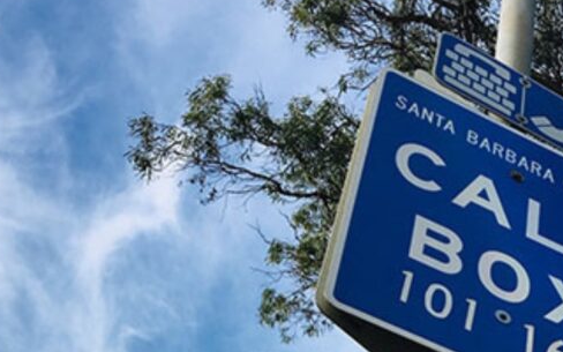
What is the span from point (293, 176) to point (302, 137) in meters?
0.45

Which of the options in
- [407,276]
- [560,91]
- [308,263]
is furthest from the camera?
[308,263]

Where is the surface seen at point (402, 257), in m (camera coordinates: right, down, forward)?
(0.22, 0.15, 1.61)

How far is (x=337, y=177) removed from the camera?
7.60 metres

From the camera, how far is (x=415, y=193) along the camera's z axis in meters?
1.73

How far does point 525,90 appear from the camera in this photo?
214 centimetres

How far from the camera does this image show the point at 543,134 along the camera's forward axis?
2142 mm

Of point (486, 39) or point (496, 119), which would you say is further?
point (486, 39)

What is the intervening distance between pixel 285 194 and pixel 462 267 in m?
6.44

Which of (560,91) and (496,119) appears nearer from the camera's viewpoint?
(496,119)

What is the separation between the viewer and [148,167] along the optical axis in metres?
8.18

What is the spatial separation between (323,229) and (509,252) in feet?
21.8

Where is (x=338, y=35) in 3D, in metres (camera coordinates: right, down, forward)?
(0.52, -1.29, 8.00)

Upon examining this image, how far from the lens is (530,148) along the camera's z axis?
1.98 m

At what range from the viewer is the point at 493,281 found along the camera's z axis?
5.42 feet

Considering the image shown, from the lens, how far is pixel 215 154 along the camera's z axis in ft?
26.4

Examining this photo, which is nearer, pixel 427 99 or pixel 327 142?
pixel 427 99

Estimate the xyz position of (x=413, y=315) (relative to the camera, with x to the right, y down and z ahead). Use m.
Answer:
(0.23, 0.24, 1.53)

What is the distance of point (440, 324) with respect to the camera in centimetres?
153

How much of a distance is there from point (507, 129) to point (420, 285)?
22.3 inches

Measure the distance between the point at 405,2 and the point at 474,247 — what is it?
6.44m

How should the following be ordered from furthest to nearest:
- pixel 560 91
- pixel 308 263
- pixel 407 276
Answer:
1. pixel 308 263
2. pixel 560 91
3. pixel 407 276

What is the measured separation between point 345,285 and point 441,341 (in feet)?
0.63
